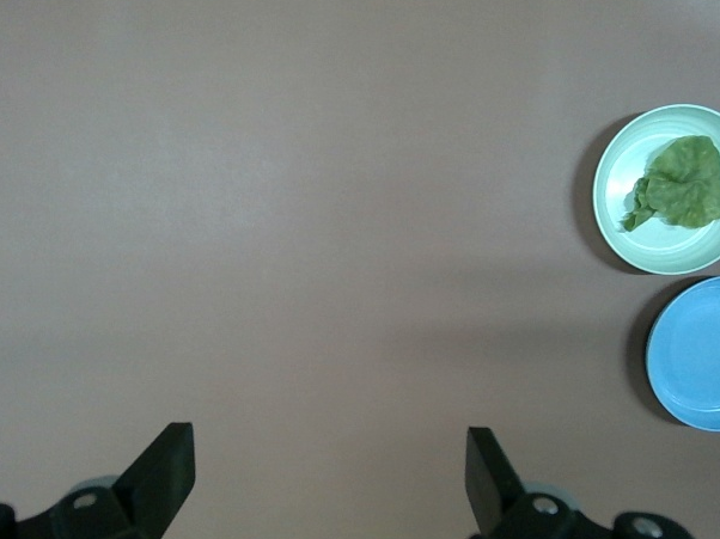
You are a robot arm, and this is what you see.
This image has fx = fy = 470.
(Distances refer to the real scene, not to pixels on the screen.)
The segment joining pixel (81, 110) and pixel (262, 154) has a length of 8.6 inches.
The camera sees pixel (663, 126) at a depth of 21.5 inches.
By my estimate, pixel (602, 134) is 22.0 inches from the camera.
The depth of pixel (203, 527) is 23.4 inches.
Seen from the camera, pixel (81, 110) lies at a depth of 21.4 inches.
Between pixel (663, 126) and pixel (525, 344), the distance is 12.1 inches.
